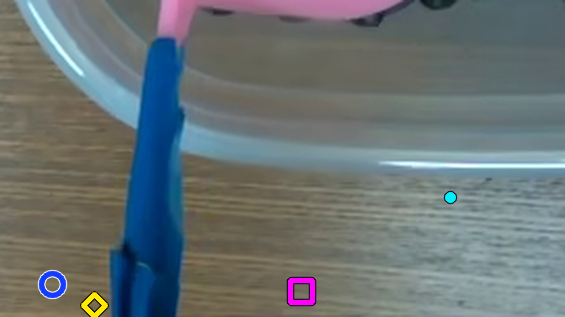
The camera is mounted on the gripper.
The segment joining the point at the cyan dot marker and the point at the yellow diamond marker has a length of 11.3 centimetres.
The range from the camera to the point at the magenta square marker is 21.6 centimetres.
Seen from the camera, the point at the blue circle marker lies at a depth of 20.3 centimetres.
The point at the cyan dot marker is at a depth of 20.6 centimetres.
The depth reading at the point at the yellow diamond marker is 20.9 centimetres.
